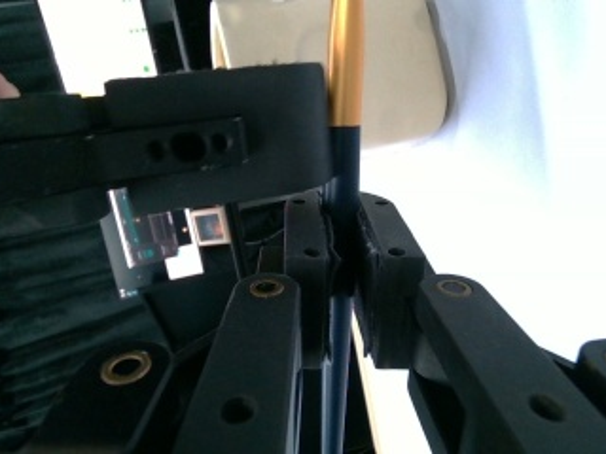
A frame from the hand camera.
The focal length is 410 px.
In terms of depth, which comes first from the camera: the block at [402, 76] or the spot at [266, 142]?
The spot at [266, 142].
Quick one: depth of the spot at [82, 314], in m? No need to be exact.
Close to 1.93 m.
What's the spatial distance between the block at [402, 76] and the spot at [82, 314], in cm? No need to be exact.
Somewhere around 210 cm.
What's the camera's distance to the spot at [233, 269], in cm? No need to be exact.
The spot at [233, 269] sits about 163 cm away.
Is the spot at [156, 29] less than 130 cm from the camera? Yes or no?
no
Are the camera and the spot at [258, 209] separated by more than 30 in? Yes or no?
yes
